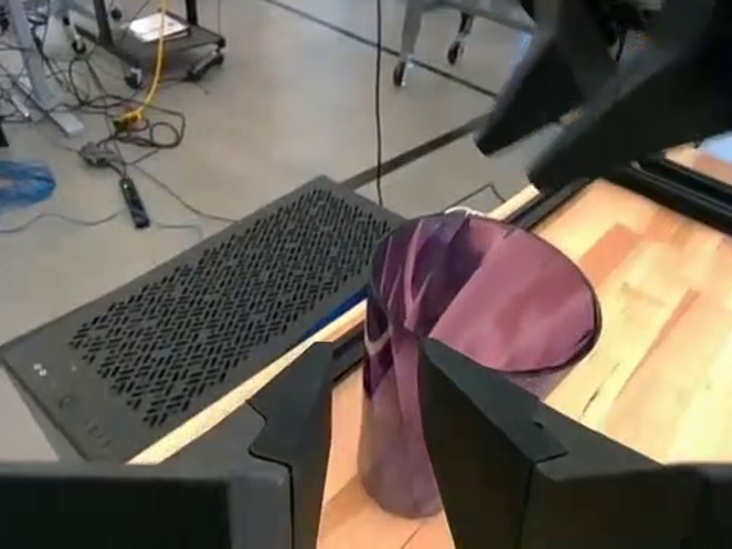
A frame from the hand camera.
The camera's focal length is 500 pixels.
How far does the camera sit from the point at column 583, row 81, in metres?
0.22
How far does the camera sit from the point at column 389, row 60, in metres?
3.00
I'd like the distance from the camera to the point at column 397, row 55. [metres]
3.04
From the camera, how far is the point at column 645, row 421, in metres?
0.35
Checking: how far is the point at column 170, row 58 from my camera right now, in metres?
2.45
Distance of the point at column 63, row 247 from the lens, in metres?
1.53
Roughly how far is the point at column 389, row 60 from the point at column 170, row 58 in the actual scene, in metres?
1.28
